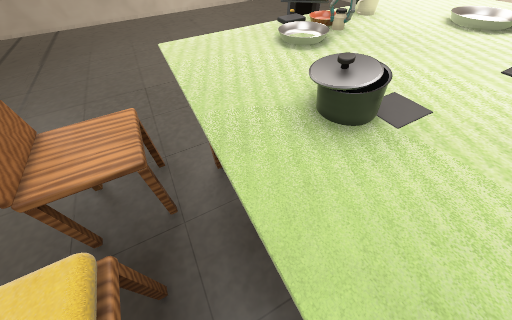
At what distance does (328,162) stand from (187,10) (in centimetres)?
562.7

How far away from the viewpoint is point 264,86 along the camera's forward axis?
0.634 m

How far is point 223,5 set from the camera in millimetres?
4754

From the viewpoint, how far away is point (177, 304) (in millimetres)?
919

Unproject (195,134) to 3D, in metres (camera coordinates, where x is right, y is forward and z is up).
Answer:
(-0.515, 1.702, 0.217)

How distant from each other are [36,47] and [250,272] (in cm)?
487.6

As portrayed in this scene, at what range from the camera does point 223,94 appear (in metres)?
0.611

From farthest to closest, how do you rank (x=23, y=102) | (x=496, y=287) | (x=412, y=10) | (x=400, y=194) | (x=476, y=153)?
1. (x=23, y=102)
2. (x=412, y=10)
3. (x=476, y=153)
4. (x=400, y=194)
5. (x=496, y=287)

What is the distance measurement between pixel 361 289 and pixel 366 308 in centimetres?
2.1

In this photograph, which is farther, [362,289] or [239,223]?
[239,223]

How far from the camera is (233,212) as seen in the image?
1213mm

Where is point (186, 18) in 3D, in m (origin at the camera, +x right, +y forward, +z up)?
(-1.432, 4.116, 2.915)

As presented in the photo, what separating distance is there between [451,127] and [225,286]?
1038 mm

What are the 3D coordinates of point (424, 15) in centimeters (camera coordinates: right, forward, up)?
(89.8, 106.5, 77.1)

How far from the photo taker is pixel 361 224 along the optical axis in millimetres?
329

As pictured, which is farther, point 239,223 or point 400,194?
point 239,223

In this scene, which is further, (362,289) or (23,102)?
(23,102)

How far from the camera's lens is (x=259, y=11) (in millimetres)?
4278

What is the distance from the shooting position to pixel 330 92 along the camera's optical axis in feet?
1.490

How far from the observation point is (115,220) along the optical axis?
3.955ft

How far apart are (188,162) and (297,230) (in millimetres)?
1304

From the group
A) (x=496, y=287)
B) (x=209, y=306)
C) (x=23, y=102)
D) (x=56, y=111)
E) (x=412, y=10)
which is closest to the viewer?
(x=496, y=287)

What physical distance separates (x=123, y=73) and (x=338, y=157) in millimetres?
3004
